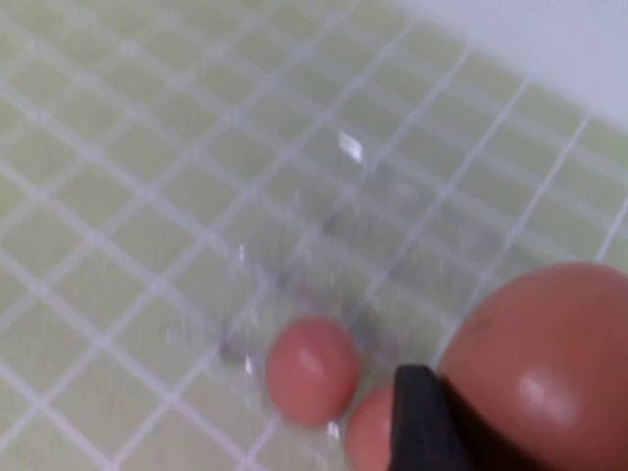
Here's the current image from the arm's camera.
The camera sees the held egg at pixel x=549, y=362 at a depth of 9.4 cm.
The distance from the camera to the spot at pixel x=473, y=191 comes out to 38.0 cm.
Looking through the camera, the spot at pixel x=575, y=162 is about 40.1 cm away.
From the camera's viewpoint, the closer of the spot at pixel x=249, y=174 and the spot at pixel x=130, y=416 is the spot at pixel x=130, y=416.
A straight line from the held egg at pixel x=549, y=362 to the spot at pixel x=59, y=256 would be 29.5 cm long.
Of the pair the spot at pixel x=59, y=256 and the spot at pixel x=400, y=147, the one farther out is the spot at pixel x=400, y=147.
